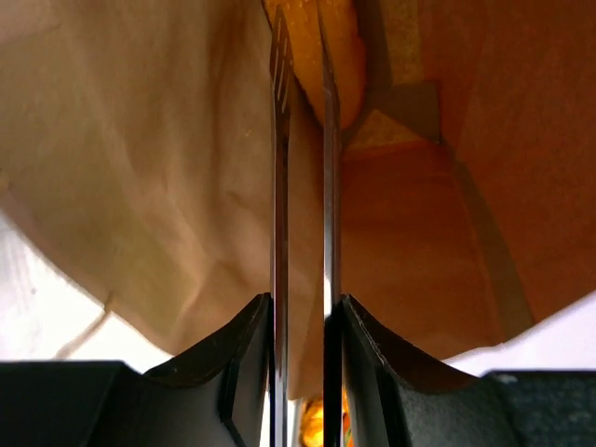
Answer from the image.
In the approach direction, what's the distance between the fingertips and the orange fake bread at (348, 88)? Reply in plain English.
Ignoring sideways offset, the orange fake bread at (348, 88) is ahead of the fingertips along the gripper's axis by 17.5 cm.
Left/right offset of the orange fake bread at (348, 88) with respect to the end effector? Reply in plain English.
Seen from the wrist camera, the orange fake bread at (348, 88) is offset from the fingertips by 3.4 cm right.
